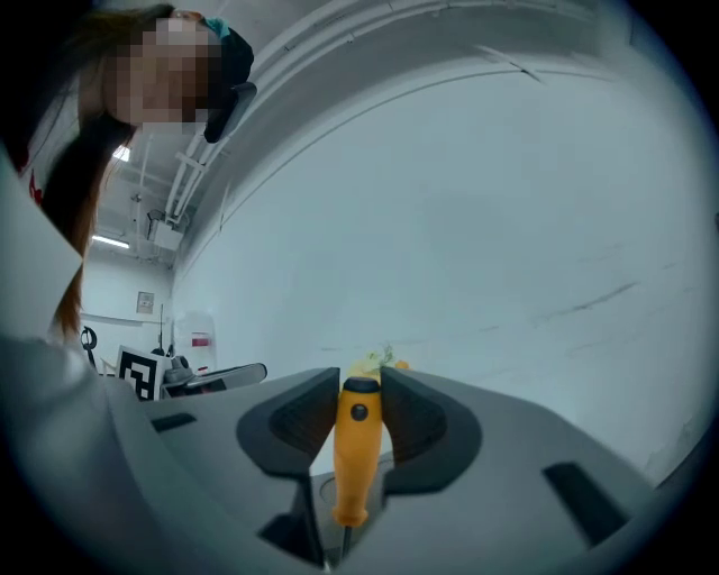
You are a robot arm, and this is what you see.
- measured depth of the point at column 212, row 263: 90.1 cm
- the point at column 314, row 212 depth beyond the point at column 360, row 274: 9.0 cm
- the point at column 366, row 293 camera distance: 34.2 cm
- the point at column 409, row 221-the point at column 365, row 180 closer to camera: the point at column 409, row 221
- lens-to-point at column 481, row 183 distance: 24.4 cm
